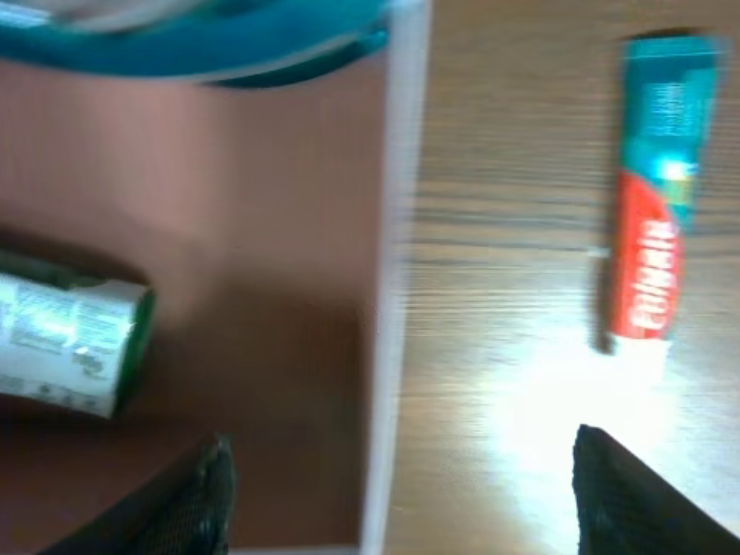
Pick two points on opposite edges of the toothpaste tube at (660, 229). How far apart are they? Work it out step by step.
True size ≈ 13.6 cm
Opposite edges: (651, 360), (674, 37)
Size in the image = sqrt((674 - 651)^2 + (360 - 37)^2) = 324 px
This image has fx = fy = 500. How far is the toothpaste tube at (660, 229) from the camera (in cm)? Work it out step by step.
Depth = focal length * true size / size in the image = 500 * 13.6 / 324 = 21.0 cm
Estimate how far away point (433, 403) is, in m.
0.247
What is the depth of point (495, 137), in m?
0.205
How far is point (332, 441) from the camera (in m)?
0.249
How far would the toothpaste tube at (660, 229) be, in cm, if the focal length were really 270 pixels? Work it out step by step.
Depth = focal length * true size / size in the image = 270 * 13.6 / 324 = 11.3 cm
